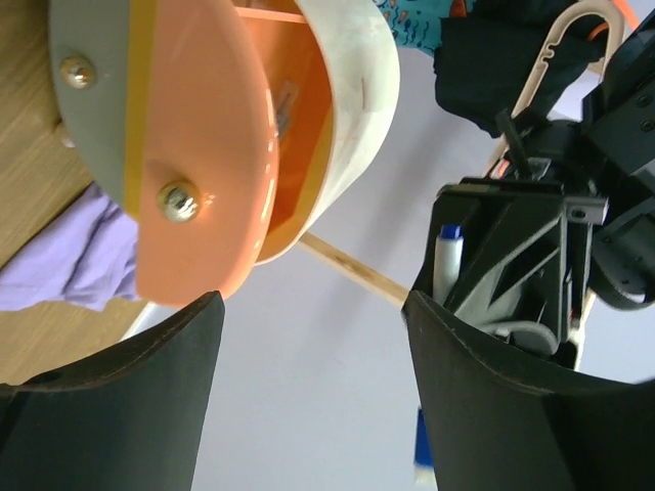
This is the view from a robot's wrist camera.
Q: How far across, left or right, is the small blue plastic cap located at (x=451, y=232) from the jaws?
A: Right: 5.2 cm
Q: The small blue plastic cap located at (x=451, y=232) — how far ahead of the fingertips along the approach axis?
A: 2.0 cm
